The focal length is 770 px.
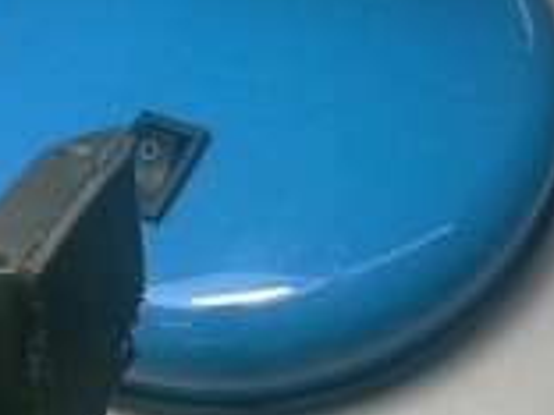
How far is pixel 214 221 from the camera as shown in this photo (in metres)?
0.136

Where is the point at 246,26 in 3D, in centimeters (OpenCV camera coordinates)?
(-0.6, -3.7, 15.7)

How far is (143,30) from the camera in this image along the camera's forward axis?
160mm

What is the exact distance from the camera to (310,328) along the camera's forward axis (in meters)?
0.129

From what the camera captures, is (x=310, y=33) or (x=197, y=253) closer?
(x=197, y=253)

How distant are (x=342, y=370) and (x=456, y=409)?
0.073 feet

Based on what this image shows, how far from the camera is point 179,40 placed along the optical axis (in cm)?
15.7

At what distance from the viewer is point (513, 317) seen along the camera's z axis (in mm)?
144

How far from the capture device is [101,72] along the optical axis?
155 millimetres

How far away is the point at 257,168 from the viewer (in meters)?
0.140

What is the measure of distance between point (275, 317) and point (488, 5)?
0.258ft

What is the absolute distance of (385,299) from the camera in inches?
5.12

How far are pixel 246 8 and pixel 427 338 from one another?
0.076 metres

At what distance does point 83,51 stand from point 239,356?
7.2 centimetres

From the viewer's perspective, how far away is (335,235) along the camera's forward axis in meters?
0.133

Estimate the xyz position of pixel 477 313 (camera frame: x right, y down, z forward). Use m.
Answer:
(0.038, 0.020, 0.145)

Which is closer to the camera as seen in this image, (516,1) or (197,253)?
(197,253)

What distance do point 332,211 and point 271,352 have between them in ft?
0.087

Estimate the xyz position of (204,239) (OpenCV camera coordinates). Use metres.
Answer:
(-0.012, 0.005, 0.134)

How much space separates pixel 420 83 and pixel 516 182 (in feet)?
0.087
